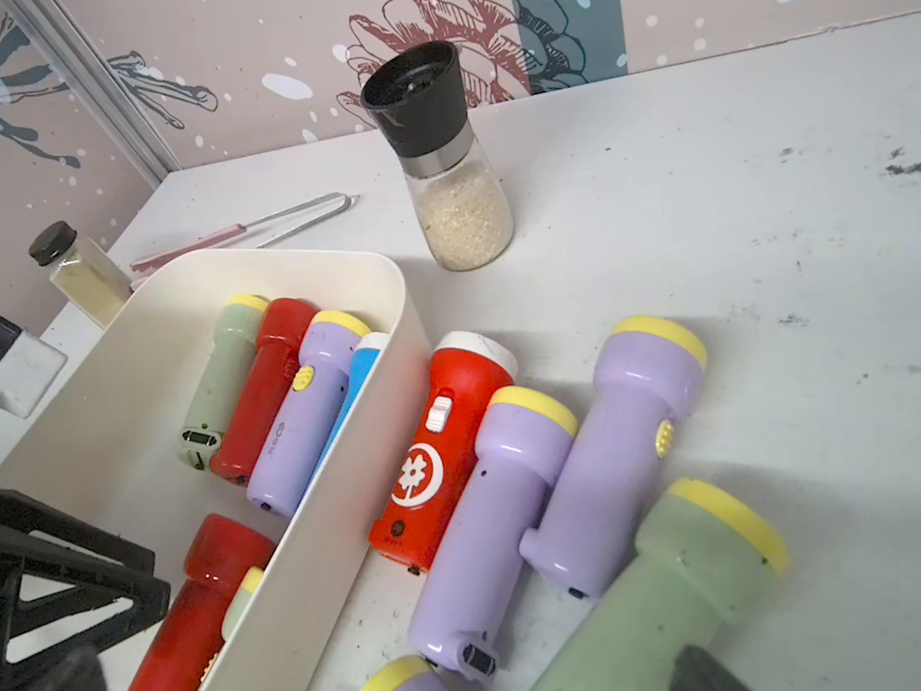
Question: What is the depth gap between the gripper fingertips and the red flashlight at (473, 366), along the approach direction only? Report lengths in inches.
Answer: Around 8 inches

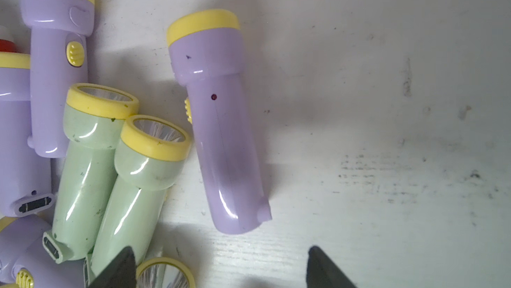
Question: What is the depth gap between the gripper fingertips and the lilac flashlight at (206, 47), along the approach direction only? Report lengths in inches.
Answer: Around 3 inches

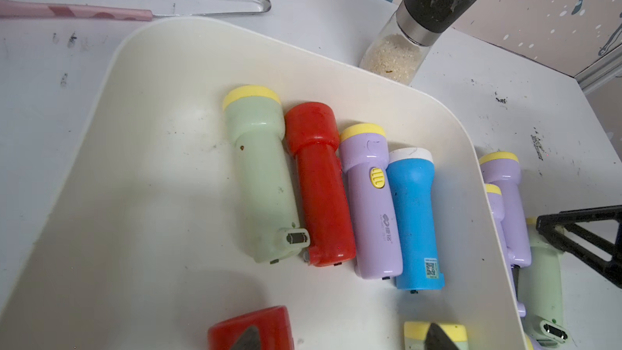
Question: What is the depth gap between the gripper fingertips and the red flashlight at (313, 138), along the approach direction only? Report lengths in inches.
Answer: Around 5 inches

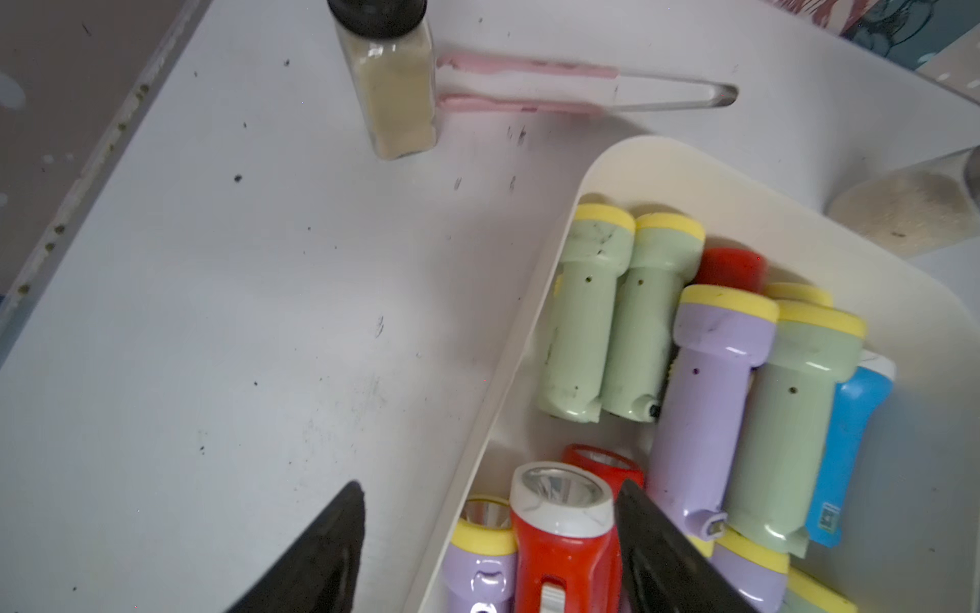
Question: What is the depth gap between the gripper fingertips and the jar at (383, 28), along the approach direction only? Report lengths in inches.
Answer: Around 5 inches

